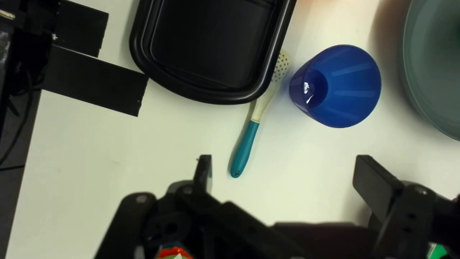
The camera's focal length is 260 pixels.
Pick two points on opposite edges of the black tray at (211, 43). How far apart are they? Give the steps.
Real span: about 15.7 cm
Opposite edges: (130, 52), (279, 52)
Span in pixels = 279 - 130 = 149 px
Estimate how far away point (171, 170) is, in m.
0.326
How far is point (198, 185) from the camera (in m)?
0.122
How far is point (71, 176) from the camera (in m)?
0.311
